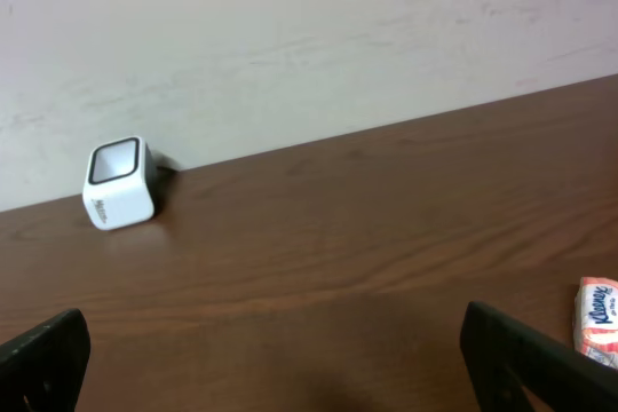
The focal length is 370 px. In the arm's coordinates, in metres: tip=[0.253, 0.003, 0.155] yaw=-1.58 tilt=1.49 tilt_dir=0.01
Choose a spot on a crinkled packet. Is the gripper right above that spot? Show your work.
Crinkled packet: pixel (607, 299)
Where the gripper would land: below the picture
Error right in the picture ~ 0.181 m
Error up in the picture ~ 0.104 m
Picture right, in the arm's axes = (cos(yaw), sin(yaw)) = (cos(-1.58), sin(-1.58)) = (-0.009, -1.000)
Picture up, in the arm's axes = (-sin(yaw), cos(yaw)) = (1.000, -0.009)
Move = error right * picture right + error up * picture up = 0.181 * (-0.009, -1.000) + 0.104 * (1.000, -0.009) = (0.102, -0.182) m
New position = tip + move = (0.253, 0.003) + (0.102, -0.182) = (0.355, -0.179) m
Distance to move = sqrt(0.102**2 + (-0.182)**2) = 0.209 m
Lined up (within 0.02 m)? 0.209 >= 0.02, so no
